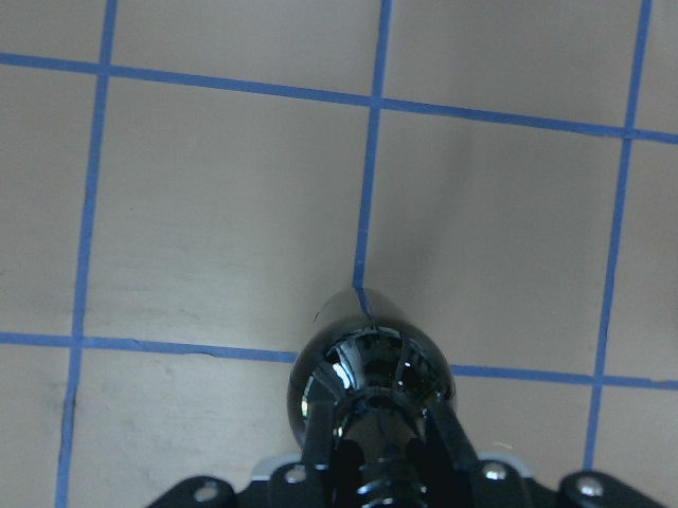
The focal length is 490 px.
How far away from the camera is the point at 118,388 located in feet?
1.42

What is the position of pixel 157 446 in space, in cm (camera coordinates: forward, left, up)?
(43.8, 16.7, -17.3)

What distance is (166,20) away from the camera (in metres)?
0.43

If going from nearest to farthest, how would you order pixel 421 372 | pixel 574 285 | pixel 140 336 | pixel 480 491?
pixel 480 491
pixel 421 372
pixel 140 336
pixel 574 285

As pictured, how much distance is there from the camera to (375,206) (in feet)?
1.47

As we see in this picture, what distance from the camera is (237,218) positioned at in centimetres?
43.9

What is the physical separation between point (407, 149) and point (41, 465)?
43.1 centimetres

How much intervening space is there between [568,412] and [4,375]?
51.4 cm

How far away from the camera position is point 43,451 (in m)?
0.43

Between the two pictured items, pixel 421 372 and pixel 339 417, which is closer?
pixel 339 417

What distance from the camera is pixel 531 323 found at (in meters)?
0.46

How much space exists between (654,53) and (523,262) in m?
0.24

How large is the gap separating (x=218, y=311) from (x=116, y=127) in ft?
0.61

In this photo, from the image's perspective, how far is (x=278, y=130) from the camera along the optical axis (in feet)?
1.44

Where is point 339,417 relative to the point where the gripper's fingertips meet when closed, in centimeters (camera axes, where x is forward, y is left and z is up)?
(1.4, 1.3, 0.0)

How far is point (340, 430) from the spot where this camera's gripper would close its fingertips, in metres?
0.01

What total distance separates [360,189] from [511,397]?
24.2 cm

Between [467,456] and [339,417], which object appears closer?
[467,456]

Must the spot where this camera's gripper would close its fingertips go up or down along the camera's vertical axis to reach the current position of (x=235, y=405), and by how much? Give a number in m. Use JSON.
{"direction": "down", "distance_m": 0.080}

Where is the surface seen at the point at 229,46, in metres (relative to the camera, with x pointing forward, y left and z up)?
(0.435, 0.101, 0.184)

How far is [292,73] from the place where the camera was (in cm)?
44.0

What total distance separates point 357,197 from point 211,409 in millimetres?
232

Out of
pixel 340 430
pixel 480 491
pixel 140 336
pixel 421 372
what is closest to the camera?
pixel 480 491

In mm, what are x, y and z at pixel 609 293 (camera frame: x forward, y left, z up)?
(469, -255, -39)

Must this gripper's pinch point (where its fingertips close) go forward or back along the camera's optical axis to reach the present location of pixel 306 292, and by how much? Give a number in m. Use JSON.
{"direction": "forward", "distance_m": 0.285}

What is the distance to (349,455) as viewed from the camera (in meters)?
0.14

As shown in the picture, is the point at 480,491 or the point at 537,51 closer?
the point at 480,491
